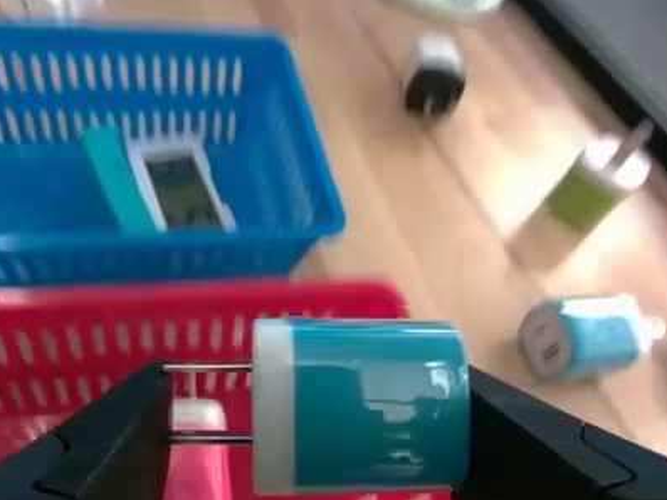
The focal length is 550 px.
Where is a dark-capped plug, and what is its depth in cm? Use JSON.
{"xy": [435, 72], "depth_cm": 29.3}
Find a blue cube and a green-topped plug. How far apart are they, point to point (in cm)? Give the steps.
Blue cube: at (580, 338), depth ≈ 20.8 cm
Green-topped plug: at (598, 178), depth ≈ 26.0 cm
Difference across the image ≈ 8.2 cm
Depth difference = 26.0 - 20.8 = 5.2 cm
Distance = sqrt(difference across the image^2 + depth difference^2) = sqrt(8.2^2 + 5.2^2) = 9.7 cm
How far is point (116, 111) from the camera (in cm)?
24.7
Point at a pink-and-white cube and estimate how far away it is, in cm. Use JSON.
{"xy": [192, 499], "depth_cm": 13.9}
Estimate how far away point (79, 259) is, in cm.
16.7
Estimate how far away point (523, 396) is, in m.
0.09
